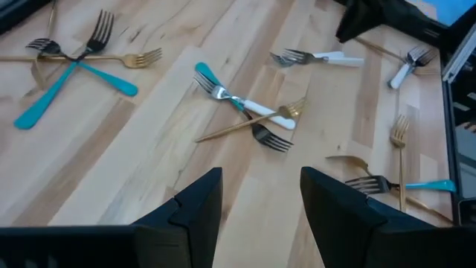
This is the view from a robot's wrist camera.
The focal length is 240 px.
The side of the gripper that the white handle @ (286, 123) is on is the right.
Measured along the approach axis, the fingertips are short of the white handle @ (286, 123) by 26.2 cm.
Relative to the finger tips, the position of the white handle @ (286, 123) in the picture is higher.
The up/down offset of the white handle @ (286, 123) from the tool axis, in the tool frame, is 5.3 cm down.
